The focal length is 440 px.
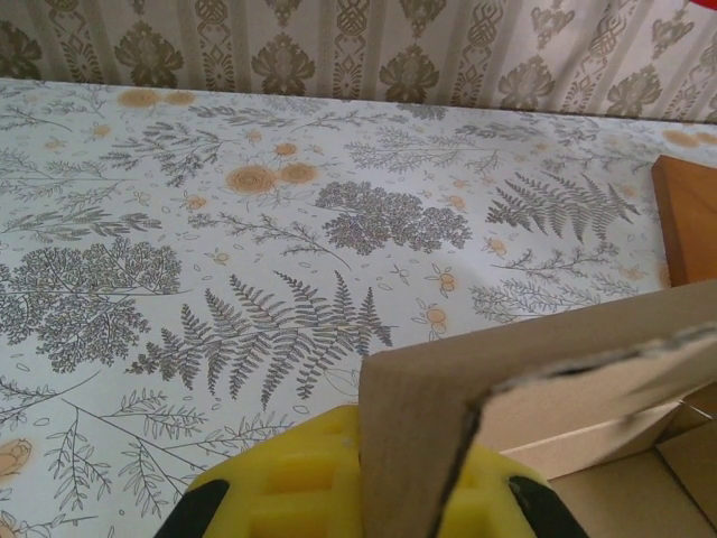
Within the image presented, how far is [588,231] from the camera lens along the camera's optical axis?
1.240 ft

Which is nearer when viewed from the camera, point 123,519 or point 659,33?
point 123,519

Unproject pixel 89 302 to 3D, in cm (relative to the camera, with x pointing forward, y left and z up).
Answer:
(27.6, 17.4, -2.1)

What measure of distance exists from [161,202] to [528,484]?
348 millimetres

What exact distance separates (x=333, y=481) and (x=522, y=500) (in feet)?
0.092

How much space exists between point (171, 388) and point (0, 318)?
119 mm

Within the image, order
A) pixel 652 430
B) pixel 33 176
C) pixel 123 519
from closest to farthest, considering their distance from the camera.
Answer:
1. pixel 123 519
2. pixel 652 430
3. pixel 33 176

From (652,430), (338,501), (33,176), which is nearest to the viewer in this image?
(338,501)

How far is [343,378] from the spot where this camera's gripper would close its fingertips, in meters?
0.169

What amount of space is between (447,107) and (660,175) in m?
0.232

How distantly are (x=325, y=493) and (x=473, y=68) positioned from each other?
1.715ft

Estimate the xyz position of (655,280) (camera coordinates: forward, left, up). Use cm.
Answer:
(34.5, -23.4, -0.9)

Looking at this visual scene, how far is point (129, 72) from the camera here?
18.52 inches

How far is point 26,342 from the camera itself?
0.253 meters

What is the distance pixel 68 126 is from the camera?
0.402 meters

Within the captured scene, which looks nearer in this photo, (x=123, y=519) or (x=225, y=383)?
(x=123, y=519)

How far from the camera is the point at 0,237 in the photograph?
304 mm

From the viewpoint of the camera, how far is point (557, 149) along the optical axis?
1.533ft

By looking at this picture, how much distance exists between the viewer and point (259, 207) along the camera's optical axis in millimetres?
353

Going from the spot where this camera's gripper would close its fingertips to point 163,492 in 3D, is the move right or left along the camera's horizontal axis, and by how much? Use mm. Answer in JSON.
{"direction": "left", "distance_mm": 98}

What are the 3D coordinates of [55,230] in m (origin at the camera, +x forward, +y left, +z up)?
(0.314, 0.223, 0.029)

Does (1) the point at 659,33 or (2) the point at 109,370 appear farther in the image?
(1) the point at 659,33

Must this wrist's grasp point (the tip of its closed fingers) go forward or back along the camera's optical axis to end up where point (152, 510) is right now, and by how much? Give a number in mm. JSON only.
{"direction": "forward", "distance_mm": 109}

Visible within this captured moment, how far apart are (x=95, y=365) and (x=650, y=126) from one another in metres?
0.625

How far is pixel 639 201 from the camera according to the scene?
417mm

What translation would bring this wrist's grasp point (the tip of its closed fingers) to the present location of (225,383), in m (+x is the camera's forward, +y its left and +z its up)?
(0.155, 0.080, -0.031)

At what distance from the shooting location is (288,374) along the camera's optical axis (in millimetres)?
257
